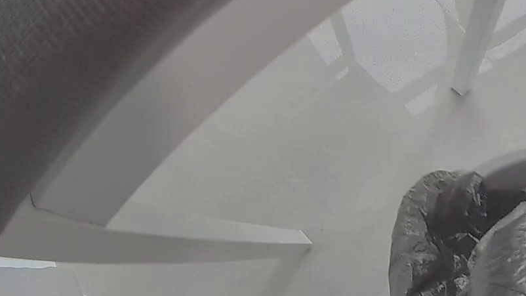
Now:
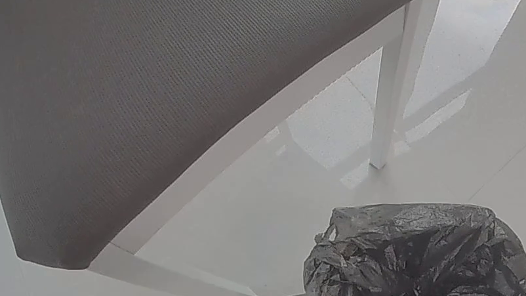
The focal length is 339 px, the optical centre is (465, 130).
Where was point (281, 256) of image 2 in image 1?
[338, 196]
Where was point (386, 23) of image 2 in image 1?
out of view
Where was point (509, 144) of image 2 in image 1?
out of view
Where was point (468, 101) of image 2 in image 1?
out of view
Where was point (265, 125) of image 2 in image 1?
out of view
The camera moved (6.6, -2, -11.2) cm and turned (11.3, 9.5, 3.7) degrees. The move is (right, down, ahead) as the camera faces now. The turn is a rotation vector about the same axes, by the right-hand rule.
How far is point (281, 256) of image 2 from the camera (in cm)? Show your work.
Same point in image 1: (338, 196)
Lens distortion: too large to triangulate
Estimated depth ≈ 50.0 cm
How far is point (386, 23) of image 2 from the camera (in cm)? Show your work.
Same point in image 1: out of view, so can't triangulate
Estimated depth ≈ 30.6 cm
